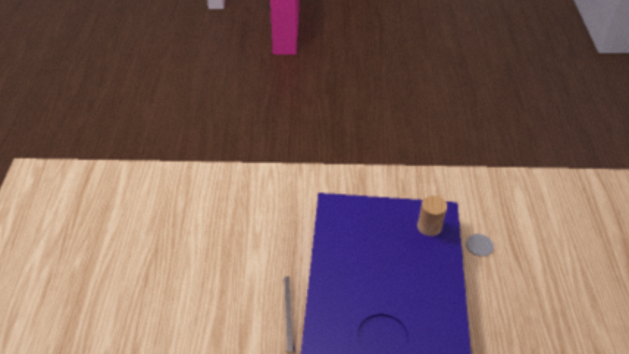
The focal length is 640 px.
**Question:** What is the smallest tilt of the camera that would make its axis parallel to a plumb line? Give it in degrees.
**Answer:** 43

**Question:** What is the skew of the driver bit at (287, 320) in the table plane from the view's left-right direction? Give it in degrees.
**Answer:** 86

